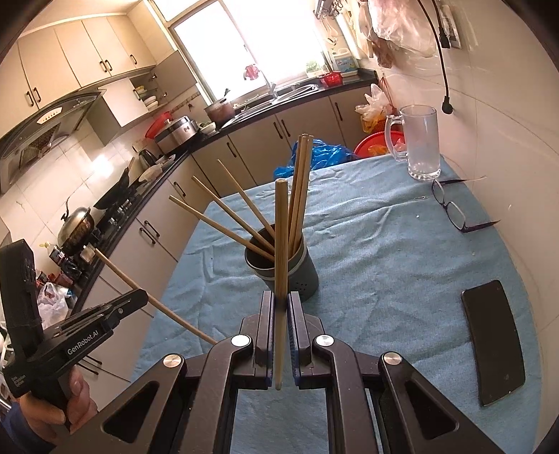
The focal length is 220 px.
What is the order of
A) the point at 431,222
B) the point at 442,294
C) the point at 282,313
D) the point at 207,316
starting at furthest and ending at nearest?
the point at 207,316
the point at 431,222
the point at 442,294
the point at 282,313

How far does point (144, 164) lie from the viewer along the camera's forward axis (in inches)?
62.37

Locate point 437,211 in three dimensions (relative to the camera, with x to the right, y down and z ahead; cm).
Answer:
(28.7, -3.4, 32.4)

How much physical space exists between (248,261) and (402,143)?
0.81 meters

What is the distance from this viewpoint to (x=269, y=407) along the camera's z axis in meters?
0.21

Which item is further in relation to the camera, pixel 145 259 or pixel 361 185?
pixel 145 259

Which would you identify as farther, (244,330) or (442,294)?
(442,294)

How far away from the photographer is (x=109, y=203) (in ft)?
3.57

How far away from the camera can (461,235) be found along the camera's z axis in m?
0.27

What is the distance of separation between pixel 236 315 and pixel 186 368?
0.986ft

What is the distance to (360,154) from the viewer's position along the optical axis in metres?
0.84

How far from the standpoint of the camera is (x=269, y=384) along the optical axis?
0.06 meters

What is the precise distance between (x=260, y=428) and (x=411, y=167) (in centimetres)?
54.4

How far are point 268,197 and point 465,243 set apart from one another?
0.47m

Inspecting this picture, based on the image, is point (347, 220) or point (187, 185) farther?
point (187, 185)

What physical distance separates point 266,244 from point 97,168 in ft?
5.56

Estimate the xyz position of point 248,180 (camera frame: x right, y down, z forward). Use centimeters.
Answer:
(-23.9, -36.2, 166.5)

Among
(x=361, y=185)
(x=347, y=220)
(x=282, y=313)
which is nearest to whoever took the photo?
(x=282, y=313)

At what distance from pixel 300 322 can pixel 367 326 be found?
20.8cm

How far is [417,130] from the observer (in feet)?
1.09

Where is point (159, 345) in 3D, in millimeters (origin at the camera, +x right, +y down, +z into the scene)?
(-241, 234, 346)

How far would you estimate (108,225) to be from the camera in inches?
40.08

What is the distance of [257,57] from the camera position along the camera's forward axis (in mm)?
1479
